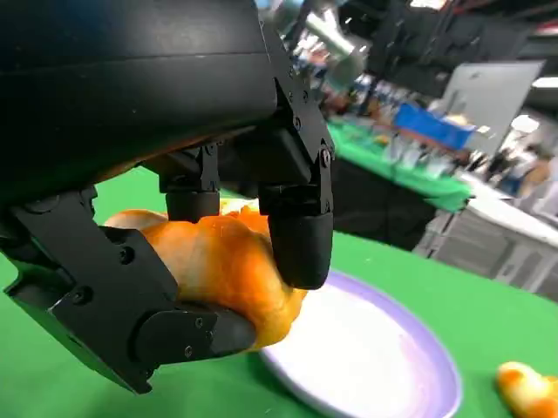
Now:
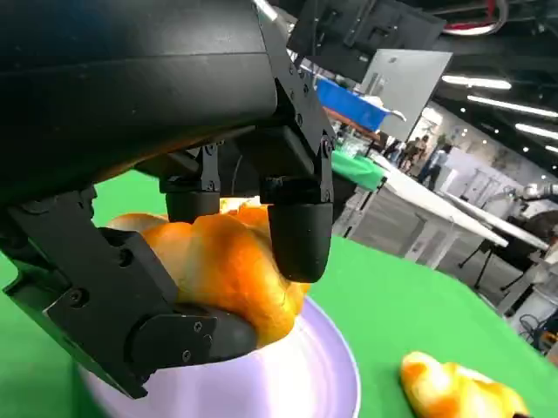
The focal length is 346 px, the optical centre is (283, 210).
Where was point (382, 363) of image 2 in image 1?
[477, 370]
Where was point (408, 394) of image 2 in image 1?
[505, 398]
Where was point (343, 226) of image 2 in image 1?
[425, 249]
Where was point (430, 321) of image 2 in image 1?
[526, 339]
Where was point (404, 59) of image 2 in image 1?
[488, 74]
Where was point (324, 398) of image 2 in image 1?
[427, 388]
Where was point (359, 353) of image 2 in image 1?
[455, 359]
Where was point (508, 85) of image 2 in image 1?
out of view
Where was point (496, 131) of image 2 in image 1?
out of view
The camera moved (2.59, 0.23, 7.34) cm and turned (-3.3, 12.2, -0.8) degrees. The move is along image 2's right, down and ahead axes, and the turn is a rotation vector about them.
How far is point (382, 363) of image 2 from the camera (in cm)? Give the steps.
Same point in image 1: (477, 370)
Lens distortion: small
With the camera's turn undone = (477, 370) rotated by (3.3, -12.2, 0.8) degrees = (384, 336)
Parallax in y = 336 − 363 = -27 px
Pixels from centre = 336 − 210 = 126 px
Depth = (focal length × move down − pixels from centre × move ahead) ÷ parallax = (346 × 0.23 − 126 × 7.34) ÷ (-27) = (79.58 − 924.84) ÷ (-27) = -845.26 ÷ (-27) = 31.3 cm
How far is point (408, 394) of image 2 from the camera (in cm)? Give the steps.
Same point in image 1: (505, 398)
Lens distortion: small
With the camera's turn undone = (505, 398) rotated by (3.3, -12.2, 0.8) degrees = (406, 358)
Parallax in y = 358 − 394 = -36 px
Pixels from centre = 358 − 210 = 148 px
Depth = (focal length × move down − pixels from centre × move ahead) ÷ parallax = (346 × 0.23 − 148 × 7.34) ÷ (-36) = (79.58 − 1086.32) ÷ (-36) = -1006.74 ÷ (-36) = 28.0 cm
